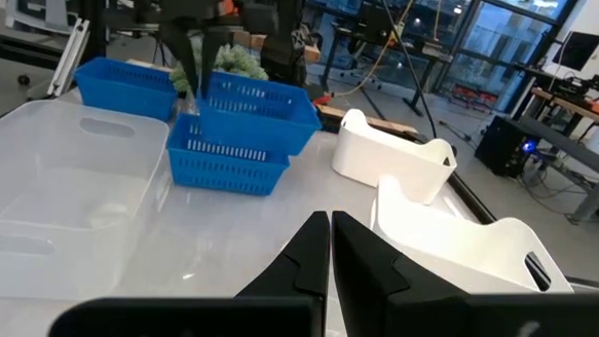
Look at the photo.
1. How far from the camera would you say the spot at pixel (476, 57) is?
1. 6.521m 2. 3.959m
2
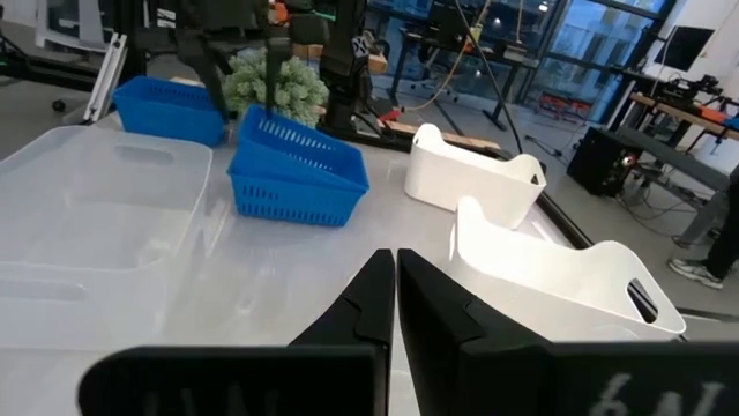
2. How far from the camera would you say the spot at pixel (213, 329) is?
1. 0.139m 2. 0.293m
2
